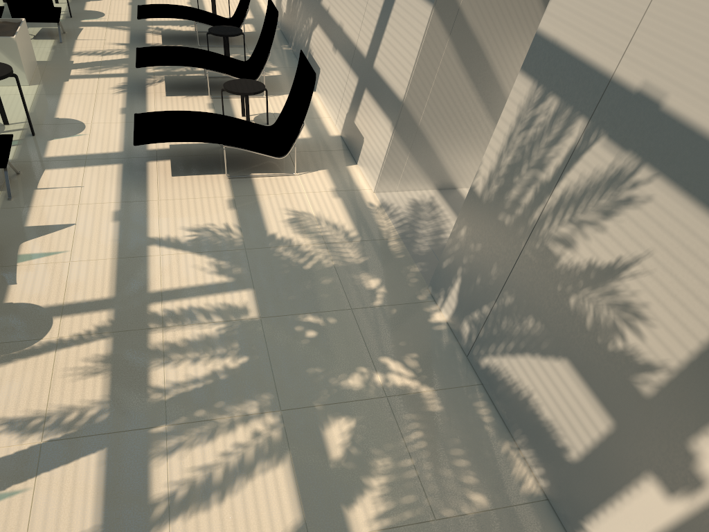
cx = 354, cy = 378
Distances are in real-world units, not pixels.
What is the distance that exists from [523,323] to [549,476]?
111 cm

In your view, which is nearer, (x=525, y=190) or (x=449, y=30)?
(x=525, y=190)

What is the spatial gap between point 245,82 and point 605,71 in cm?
574

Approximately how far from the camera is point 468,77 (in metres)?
6.48

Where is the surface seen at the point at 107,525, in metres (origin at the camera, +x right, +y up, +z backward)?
(-1.51, -0.90, -3.69)

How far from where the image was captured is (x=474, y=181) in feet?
16.6

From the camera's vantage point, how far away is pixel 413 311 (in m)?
5.49

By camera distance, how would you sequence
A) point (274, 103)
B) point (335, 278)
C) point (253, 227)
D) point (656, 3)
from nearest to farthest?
point (656, 3)
point (335, 278)
point (253, 227)
point (274, 103)

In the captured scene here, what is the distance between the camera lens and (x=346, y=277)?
19.1ft

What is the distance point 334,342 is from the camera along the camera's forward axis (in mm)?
5097

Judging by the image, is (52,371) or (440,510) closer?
(440,510)

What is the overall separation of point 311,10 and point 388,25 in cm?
383

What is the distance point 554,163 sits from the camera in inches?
163

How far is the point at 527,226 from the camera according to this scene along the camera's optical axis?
14.4 ft

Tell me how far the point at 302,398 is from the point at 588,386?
2.03 metres

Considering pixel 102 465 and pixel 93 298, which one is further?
pixel 93 298

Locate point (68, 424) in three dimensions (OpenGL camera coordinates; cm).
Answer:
(-201, -33, -425)

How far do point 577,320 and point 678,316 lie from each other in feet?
2.46

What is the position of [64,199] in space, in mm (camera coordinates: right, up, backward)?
(-3150, 1943, -6546)

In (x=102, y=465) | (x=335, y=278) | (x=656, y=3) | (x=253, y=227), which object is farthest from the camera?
(x=253, y=227)

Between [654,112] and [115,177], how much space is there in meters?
5.78

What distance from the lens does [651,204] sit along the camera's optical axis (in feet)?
11.0

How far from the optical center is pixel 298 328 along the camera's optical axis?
520 cm
